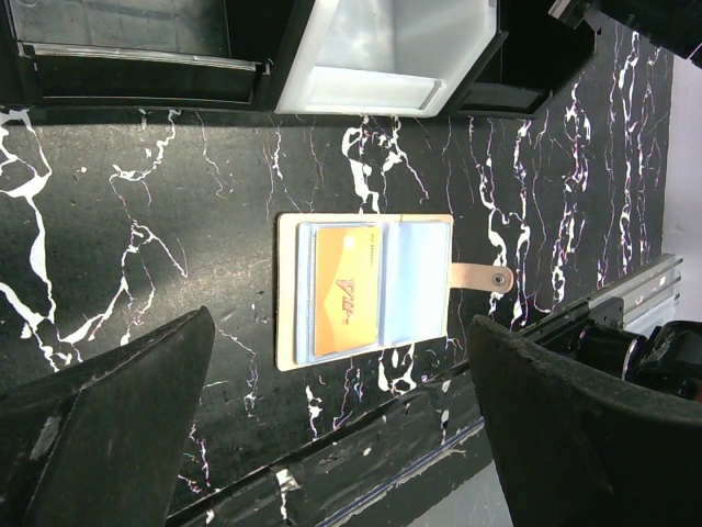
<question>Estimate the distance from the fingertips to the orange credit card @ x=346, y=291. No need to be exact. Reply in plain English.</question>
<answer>The orange credit card @ x=346, y=291 sits 6 inches from the gripper's fingertips.</answer>
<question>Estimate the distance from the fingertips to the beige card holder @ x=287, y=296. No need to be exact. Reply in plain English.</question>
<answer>The beige card holder @ x=287, y=296 sits 5 inches from the gripper's fingertips.</answer>
